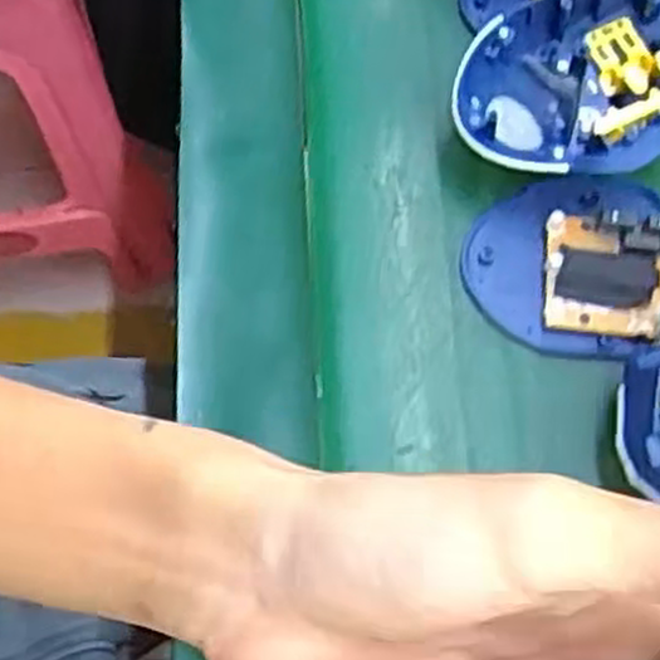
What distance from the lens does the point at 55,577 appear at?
0.810ft

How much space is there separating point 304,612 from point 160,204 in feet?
2.83

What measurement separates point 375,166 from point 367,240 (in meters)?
0.03

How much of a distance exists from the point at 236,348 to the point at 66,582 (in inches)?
4.97

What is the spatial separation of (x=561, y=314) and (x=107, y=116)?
651mm

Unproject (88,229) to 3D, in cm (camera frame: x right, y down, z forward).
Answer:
(-24.8, -10.3, 99.9)

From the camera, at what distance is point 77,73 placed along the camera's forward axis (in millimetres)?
851

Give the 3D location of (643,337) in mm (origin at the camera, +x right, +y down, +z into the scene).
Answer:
(112, 3, 360)

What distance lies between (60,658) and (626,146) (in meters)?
0.31

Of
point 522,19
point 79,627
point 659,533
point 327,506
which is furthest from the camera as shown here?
point 79,627

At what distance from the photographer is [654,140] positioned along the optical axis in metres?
0.35

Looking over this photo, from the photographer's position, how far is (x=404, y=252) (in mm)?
378

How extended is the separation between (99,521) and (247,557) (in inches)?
1.60

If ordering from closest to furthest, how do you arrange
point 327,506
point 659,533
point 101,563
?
point 659,533 → point 327,506 → point 101,563

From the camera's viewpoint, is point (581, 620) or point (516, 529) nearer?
point (516, 529)

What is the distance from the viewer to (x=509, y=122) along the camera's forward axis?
38.6 cm

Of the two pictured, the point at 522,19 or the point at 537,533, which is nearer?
the point at 537,533

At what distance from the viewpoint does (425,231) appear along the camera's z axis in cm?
38.1

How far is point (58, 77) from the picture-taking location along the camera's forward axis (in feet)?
2.76

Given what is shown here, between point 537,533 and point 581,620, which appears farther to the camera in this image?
point 581,620

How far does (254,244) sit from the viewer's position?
374mm

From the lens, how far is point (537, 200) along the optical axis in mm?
380

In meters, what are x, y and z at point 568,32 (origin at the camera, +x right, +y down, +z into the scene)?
(0.093, -0.116, 0.389)
